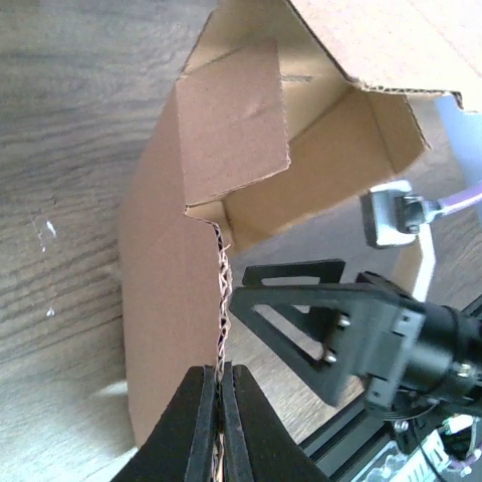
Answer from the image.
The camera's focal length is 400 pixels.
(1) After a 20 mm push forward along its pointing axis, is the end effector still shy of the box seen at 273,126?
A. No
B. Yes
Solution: B. Yes
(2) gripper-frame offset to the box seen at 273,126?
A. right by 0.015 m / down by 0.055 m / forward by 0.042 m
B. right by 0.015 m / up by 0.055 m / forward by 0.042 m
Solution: B. right by 0.015 m / up by 0.055 m / forward by 0.042 m
